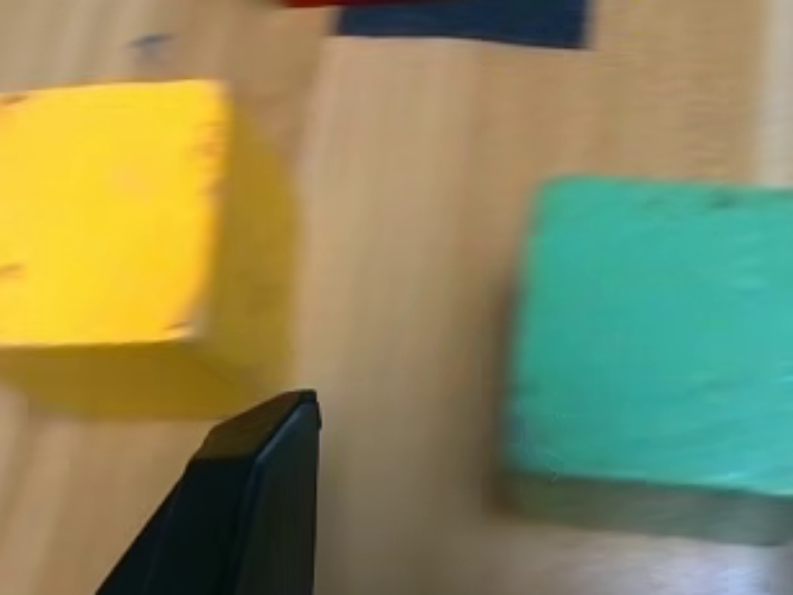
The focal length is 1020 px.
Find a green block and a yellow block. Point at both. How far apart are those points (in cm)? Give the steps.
Green block: at (678, 361), depth ≈ 12.5 cm
Yellow block: at (117, 264), depth ≈ 13.5 cm
Difference across the image ≈ 7.4 cm
Depth difference = 13.5 - 12.5 = 1.0 cm
Total distance = sqrt(difference across the image^2 + depth difference^2) = sqrt(7.4^2 + 1.0^2) = 7.5 cm
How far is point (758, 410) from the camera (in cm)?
12.3
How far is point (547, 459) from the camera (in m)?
0.123
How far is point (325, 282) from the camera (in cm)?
17.5
